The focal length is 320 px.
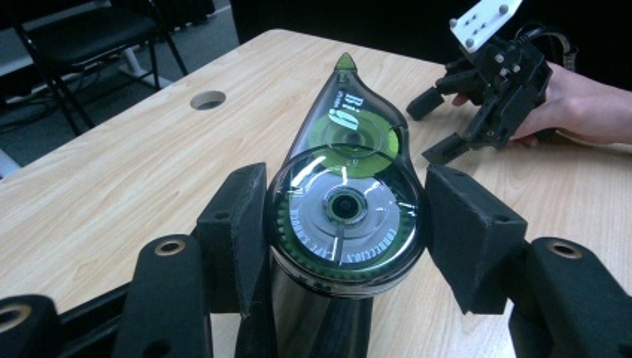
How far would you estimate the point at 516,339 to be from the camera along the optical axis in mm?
70

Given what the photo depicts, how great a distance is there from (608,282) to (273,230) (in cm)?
7.4

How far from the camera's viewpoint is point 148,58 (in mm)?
1866

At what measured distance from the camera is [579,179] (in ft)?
1.04

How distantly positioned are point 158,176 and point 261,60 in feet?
0.91

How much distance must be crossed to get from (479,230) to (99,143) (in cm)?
44.9

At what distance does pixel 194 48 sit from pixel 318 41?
1789mm

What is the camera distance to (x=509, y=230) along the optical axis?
0.07 metres

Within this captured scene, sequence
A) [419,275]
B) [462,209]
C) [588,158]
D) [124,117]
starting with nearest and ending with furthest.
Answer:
[462,209]
[419,275]
[588,158]
[124,117]

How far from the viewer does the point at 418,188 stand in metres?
0.10

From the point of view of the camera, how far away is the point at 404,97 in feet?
1.42

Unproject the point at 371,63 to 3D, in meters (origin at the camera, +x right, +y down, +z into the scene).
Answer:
(0.087, -0.181, 0.505)

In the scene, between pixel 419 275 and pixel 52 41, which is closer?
pixel 419 275

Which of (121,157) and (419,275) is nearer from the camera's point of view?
(419,275)

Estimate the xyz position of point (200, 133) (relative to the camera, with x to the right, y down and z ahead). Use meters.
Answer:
(-0.143, -0.057, 0.400)

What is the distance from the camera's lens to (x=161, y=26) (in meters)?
1.32

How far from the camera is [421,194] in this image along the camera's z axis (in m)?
0.10
